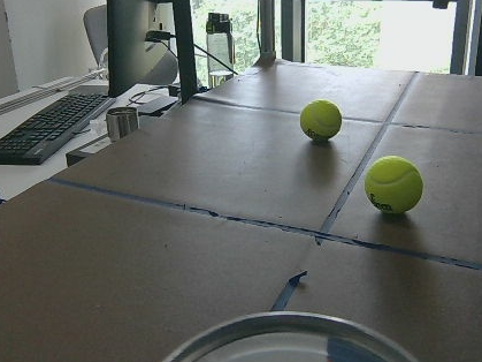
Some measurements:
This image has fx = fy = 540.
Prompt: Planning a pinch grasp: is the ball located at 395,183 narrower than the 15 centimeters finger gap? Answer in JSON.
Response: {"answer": true}

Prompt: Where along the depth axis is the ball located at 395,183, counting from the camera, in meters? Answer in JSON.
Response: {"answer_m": 0.608}

